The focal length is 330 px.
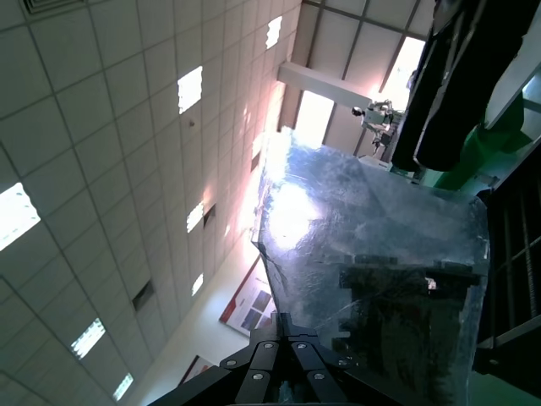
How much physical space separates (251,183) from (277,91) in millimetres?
2323

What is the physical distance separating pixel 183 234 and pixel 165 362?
10.329 feet

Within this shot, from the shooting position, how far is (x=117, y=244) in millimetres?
4530

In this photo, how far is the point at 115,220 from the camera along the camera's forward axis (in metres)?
4.300

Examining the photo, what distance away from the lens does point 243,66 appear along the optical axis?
5792mm

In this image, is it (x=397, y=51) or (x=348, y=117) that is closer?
(x=397, y=51)

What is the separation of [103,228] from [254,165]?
14.879ft

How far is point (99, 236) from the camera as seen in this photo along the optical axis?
4.146 meters

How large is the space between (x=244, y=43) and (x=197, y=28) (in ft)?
4.485

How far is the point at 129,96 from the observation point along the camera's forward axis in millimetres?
3702

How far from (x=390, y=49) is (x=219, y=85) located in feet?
11.450

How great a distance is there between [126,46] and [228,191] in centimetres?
425.8

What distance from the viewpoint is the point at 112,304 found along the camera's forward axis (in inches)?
196.41

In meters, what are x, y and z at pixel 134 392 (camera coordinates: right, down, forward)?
(-2.780, 3.965, 6.837)

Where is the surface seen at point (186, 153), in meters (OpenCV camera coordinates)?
(-1.291, -0.757, 5.233)

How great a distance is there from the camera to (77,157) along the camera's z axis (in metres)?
3.377

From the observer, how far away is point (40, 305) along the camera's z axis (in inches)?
146.08

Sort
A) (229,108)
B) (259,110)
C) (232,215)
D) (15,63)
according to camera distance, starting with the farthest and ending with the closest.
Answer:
(232,215) > (259,110) > (229,108) > (15,63)

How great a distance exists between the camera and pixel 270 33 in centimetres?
616.7

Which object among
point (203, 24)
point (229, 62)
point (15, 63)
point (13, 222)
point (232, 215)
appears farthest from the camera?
point (232, 215)

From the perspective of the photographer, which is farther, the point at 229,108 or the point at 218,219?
the point at 218,219

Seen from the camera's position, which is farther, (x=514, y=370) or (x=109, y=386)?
(x=109, y=386)

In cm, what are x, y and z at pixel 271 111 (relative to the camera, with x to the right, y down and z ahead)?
(8.1, -210.4, 773.6)
